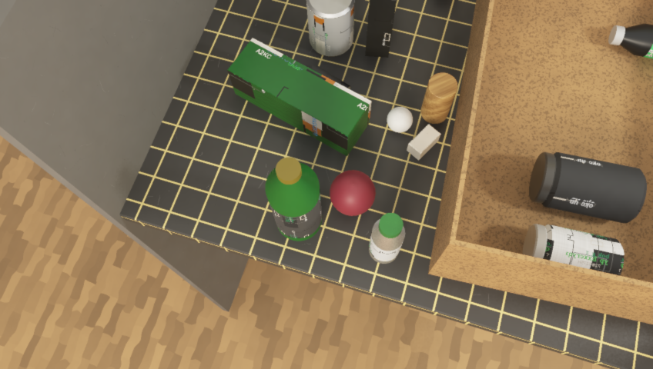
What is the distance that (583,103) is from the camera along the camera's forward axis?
914 millimetres

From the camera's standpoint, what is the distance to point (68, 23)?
2.046 feet

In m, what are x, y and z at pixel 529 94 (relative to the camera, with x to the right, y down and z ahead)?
(0.326, -0.145, 0.921)

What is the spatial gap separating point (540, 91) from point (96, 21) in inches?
26.14

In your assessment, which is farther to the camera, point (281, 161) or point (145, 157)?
point (145, 157)

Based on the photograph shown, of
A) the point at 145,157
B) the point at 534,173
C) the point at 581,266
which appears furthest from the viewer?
the point at 145,157

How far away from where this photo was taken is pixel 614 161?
0.877m

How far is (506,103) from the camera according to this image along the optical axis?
36.07 inches

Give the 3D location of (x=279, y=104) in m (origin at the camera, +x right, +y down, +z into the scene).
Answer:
(-0.071, -0.121, 0.867)

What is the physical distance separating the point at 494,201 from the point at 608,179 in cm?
15.7

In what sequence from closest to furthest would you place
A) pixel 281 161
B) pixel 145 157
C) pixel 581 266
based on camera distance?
pixel 281 161 → pixel 581 266 → pixel 145 157

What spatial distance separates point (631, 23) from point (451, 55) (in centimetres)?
31.0

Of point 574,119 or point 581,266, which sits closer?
point 581,266

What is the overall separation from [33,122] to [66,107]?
0.056 m

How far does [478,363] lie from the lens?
168.0 centimetres

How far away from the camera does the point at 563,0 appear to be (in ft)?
3.229

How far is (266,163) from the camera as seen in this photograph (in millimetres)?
891

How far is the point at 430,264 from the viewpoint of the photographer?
82.4 cm

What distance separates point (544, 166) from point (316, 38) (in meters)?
0.402

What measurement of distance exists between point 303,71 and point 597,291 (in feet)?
1.646

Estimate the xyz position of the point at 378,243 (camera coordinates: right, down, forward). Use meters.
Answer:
(0.068, 0.077, 0.749)

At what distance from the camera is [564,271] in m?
0.664

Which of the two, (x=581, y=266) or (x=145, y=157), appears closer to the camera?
(x=581, y=266)
